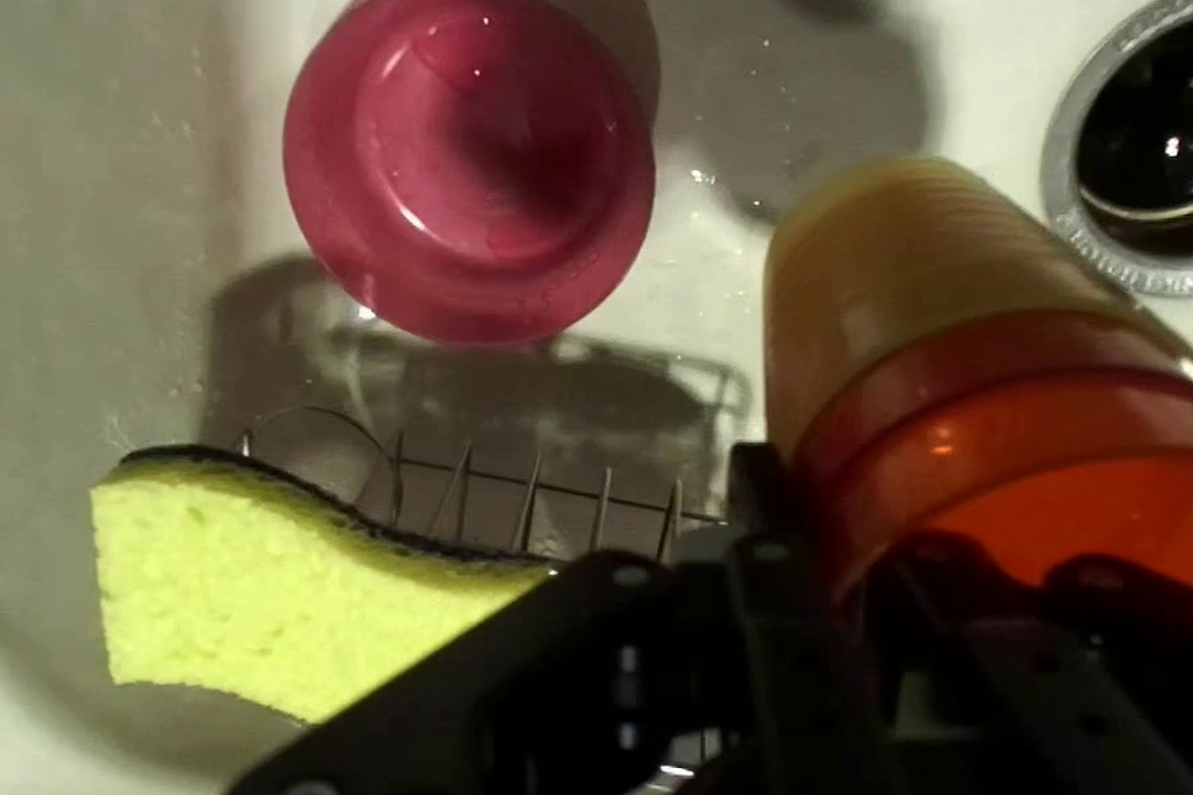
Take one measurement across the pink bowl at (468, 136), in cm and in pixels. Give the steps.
Real size ≈ 12.2 cm
Edges: (285, 163), (652, 163)
Size in the image = 652 - 285 = 367 px
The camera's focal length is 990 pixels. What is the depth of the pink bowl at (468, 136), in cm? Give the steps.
Distance = focal length * real size / size in the image = 990 * 12.2 / 367 = 32.9 cm
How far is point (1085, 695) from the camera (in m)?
0.09
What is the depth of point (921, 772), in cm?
9.0
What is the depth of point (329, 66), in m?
0.31
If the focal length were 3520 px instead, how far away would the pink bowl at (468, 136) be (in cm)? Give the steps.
Distance = focal length * real size / size in the image = 3520 * 12.2 / 367 = 117.0 cm
